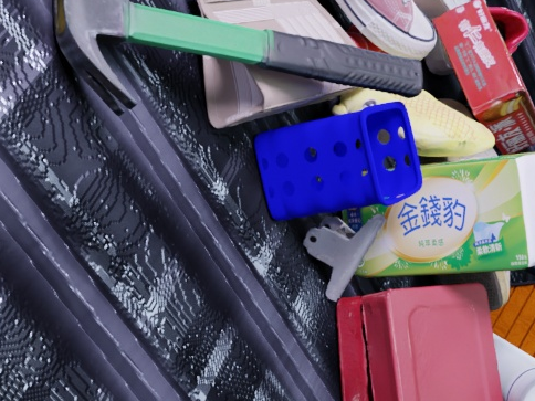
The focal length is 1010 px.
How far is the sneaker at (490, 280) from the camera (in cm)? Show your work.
Edge pixels: (439, 100), (496, 309)
Physical span parallel to the image plane ≈ 24.2 cm
Span in the image = √((496 − 439)² + (309 − 100)²) = 217 px
Depth = focal length × physical span ÷ span in the image = 1010 × 24.2 ÷ 217 = 112.6 cm
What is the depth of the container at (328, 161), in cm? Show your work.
Edge pixels: (262, 183), (416, 147)
Physical span parallel to the image plane ≈ 13.8 cm
Span in the image = √((416 − 262)² + (183 − 147)²) = 158 px
Depth = focal length × physical span ÷ span in the image = 1010 × 13.8 ÷ 158 = 88.2 cm
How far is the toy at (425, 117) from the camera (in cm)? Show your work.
Edge pixels: (355, 89), (493, 155)
Physical span parallel to the image plane ≈ 14.9 cm
Span in the image = √((493 − 355)² + (155 − 89)²) = 153 px
Depth = focal length × physical span ÷ span in the image = 1010 × 14.9 ÷ 153 = 98.4 cm
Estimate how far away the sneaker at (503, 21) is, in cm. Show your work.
Edge pixels: (425, 60), (530, 26)
Physical span parallel to the image plane ≈ 14.1 cm
Span in the image = √((530 − 425)² + (60 − 26)²) = 110 px
Depth = focal length × physical span ÷ span in the image = 1010 × 14.1 ÷ 110 = 129.5 cm
